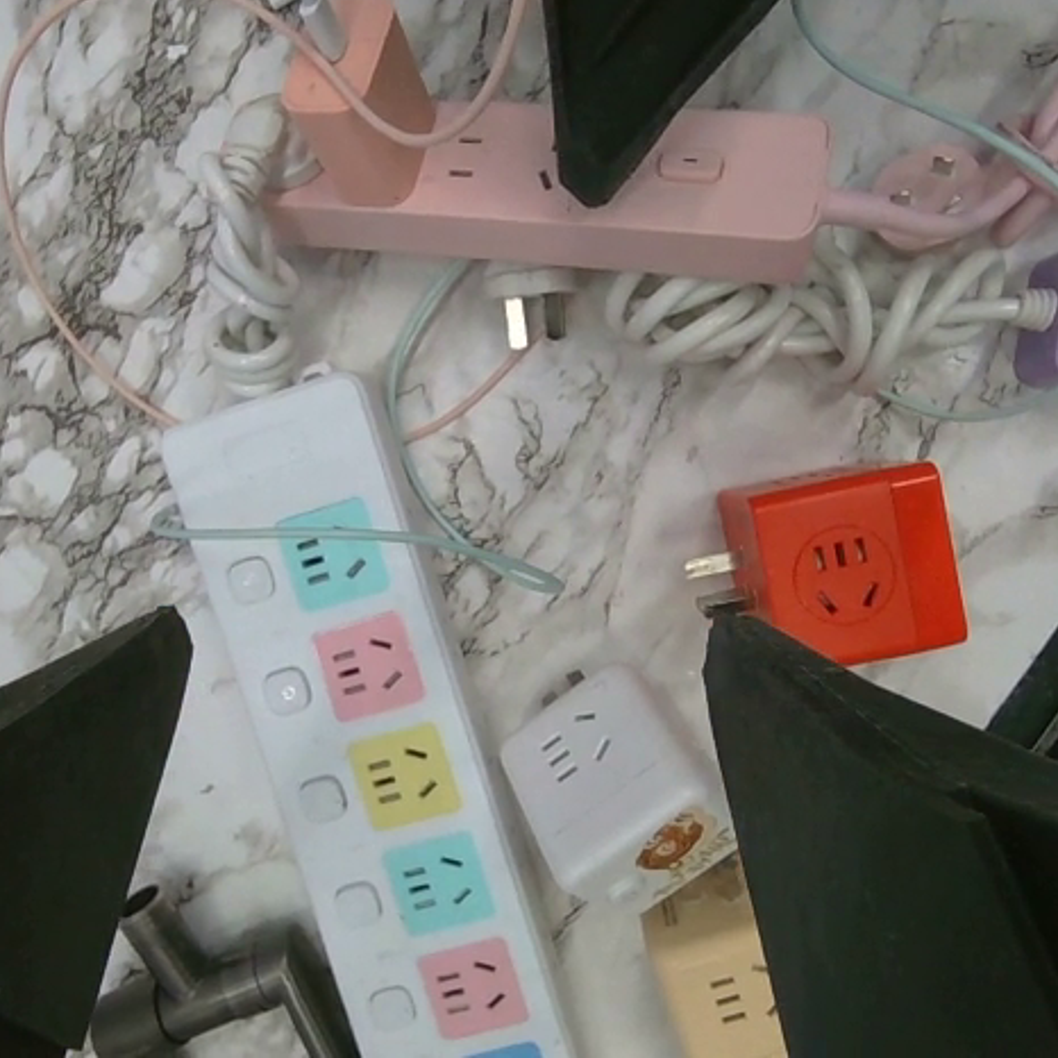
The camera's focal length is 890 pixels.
Question: Suppose the image were accidentally flipped horizontally. Would the white power strip near x=348, y=666 then show up to the right or left of the white plug near x=625, y=809?
Answer: Right.

Question: If a person described the white plug near x=625, y=809 as being to the left of the white power strip near x=348, y=666 here, did they get it right?
Answer: No.

Question: A scan reads the image's pixels row by row starting from the top. Which does it reach first, the pink socket block near x=473, y=988 or the white power strip near x=348, y=666?
Answer: The white power strip.

